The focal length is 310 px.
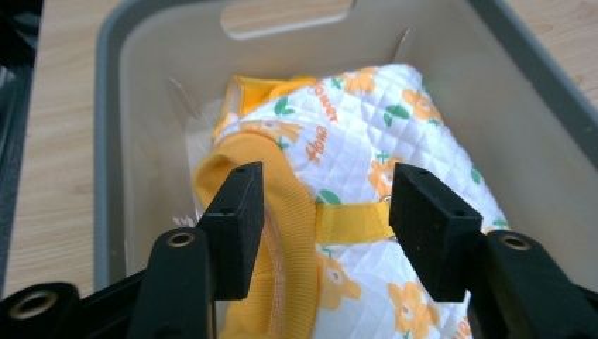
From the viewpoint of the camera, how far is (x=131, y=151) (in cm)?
13.1

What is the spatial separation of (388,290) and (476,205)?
65mm

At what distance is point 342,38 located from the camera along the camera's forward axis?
205 millimetres

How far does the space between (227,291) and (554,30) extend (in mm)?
345

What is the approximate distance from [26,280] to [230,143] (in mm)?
160

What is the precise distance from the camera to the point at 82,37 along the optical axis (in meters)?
0.257

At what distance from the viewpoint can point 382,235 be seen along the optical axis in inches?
6.37

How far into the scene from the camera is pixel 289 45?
199 mm

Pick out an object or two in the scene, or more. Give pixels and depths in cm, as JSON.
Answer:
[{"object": "yellow strap", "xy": [353, 221], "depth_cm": 15.2}, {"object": "bin wall", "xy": [143, 141], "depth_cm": 15.1}, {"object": "garment", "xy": [353, 141], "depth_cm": 17.6}]

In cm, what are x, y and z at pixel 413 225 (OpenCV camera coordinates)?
(3.3, 1.6, 8.6)

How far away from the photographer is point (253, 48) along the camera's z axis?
7.62 inches

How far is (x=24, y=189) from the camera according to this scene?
0.206m

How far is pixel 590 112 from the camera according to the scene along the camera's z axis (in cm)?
12.3

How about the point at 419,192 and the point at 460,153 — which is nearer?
the point at 419,192

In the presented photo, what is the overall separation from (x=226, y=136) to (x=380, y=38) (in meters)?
0.132

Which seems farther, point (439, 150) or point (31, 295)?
point (439, 150)

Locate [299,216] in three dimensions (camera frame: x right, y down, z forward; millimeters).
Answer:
(1, 21, 135)

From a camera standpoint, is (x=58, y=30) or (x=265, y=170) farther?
(x=58, y=30)
